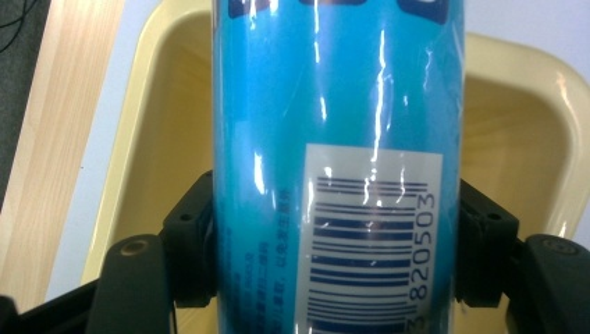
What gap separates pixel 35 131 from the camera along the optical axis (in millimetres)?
306

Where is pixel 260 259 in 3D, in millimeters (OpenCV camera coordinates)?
(-7, 20, 64)

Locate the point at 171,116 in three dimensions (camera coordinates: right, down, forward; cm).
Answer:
(-5.7, -2.4, 14.0)

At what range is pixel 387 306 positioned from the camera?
0.06 meters

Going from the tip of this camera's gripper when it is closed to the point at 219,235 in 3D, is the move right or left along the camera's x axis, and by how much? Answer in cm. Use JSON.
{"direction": "left", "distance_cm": 2.8}

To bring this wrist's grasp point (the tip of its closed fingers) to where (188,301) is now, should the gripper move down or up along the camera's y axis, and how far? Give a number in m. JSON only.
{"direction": "down", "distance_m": 0.026}

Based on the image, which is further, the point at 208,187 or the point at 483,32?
the point at 483,32

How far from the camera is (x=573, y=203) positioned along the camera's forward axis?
10.1 centimetres

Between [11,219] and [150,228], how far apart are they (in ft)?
0.93

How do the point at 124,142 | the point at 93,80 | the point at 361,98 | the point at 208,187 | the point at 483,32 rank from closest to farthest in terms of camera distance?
1. the point at 361,98
2. the point at 208,187
3. the point at 124,142
4. the point at 483,32
5. the point at 93,80

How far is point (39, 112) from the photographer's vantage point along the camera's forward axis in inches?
11.97

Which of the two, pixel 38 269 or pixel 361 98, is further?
pixel 38 269

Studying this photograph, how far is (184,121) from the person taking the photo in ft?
0.49

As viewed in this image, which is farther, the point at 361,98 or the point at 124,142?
the point at 124,142

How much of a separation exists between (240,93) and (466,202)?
0.06 m

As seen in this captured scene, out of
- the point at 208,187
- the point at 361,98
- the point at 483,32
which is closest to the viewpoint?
the point at 361,98

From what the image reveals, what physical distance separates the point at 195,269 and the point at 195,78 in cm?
10.3

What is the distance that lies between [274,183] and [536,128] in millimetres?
106

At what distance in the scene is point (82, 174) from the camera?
0.28m

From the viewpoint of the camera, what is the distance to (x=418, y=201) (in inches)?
2.38

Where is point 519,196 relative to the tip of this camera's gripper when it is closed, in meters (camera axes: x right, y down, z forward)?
(0.077, 0.004, 0.002)

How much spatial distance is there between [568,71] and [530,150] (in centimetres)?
2.9

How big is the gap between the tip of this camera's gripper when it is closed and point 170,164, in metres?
0.08

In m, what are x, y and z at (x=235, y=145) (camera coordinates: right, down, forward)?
(-0.013, -0.005, 0.065)

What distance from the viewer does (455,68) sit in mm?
61

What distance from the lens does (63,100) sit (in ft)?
0.96
